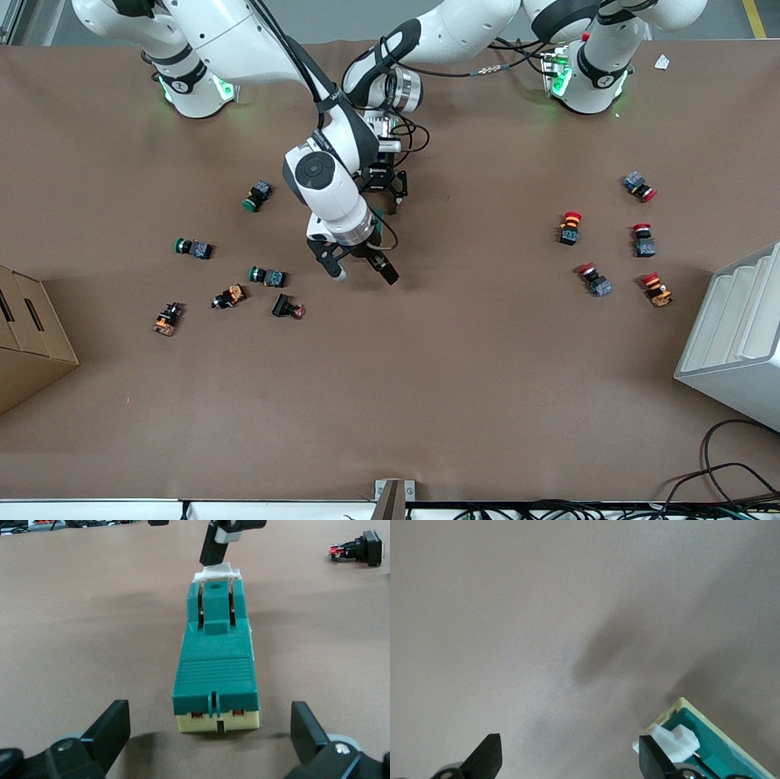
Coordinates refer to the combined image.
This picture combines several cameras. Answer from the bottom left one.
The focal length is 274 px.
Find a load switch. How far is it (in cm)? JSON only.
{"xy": [216, 653], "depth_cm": 16.0}
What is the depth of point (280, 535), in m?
0.500
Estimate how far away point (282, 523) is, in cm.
58.4
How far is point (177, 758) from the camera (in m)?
0.137
